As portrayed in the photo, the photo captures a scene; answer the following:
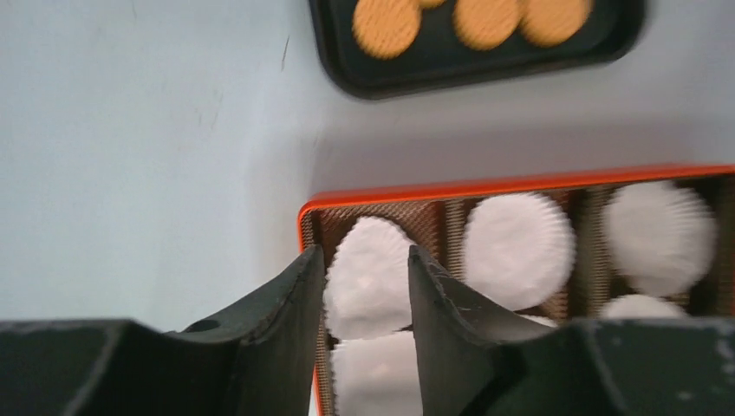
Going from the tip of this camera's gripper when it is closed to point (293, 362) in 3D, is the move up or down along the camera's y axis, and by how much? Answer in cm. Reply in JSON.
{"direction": "down", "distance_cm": 1.7}

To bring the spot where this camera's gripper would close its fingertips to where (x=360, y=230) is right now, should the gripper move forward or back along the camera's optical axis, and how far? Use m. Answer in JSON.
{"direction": "forward", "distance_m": 0.144}

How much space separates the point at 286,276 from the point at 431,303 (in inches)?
1.68

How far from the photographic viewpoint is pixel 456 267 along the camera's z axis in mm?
301

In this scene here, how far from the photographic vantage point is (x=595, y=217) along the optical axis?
0.973 feet

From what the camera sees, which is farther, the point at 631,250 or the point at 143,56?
the point at 631,250

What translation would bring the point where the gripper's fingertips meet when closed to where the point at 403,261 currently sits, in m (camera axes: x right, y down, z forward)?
(0.029, 0.023, 0.146)

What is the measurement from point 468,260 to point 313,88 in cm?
18.2

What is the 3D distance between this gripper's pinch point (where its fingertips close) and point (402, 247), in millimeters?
147

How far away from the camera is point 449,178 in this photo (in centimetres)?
30.1

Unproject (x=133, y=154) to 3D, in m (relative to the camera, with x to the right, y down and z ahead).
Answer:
(-0.185, -0.043, 0.289)

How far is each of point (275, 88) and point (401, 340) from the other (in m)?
0.230

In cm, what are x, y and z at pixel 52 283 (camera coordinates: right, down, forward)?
(-26.0, 6.1, 30.2)

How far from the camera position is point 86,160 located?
0.289m

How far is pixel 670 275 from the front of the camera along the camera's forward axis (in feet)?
0.970

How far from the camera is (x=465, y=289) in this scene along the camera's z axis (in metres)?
0.097

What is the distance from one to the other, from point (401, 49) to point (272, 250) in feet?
0.611

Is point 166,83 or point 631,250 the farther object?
point 631,250

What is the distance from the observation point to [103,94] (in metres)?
0.282

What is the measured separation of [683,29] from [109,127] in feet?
1.488

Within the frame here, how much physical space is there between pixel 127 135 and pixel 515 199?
1.000 feet

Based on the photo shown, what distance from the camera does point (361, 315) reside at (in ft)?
0.979

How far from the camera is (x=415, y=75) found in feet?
0.943

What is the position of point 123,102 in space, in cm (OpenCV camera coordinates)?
(-18.9, -8.2, 28.3)
